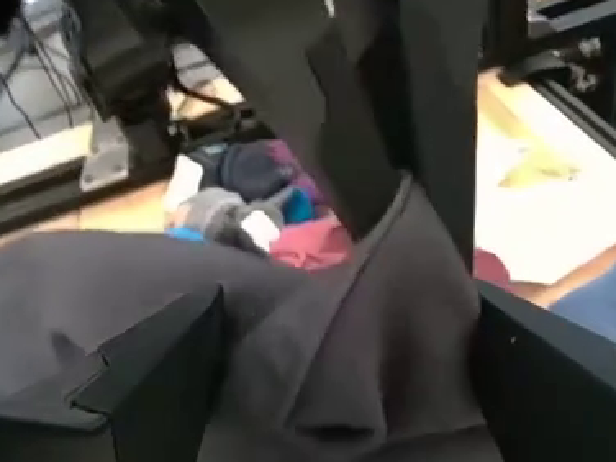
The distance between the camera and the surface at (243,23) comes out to 7.7 centimeters.
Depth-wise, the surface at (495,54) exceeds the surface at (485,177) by 9.2 centimeters.
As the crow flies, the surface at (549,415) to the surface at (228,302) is 5.9 centimeters.
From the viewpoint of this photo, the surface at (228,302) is 10.6 centimeters away.
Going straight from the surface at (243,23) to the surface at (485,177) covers 38.0 centimeters.
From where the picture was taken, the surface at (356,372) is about 9.3 centimeters away.
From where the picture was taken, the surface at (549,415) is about 7.7 centimeters away.
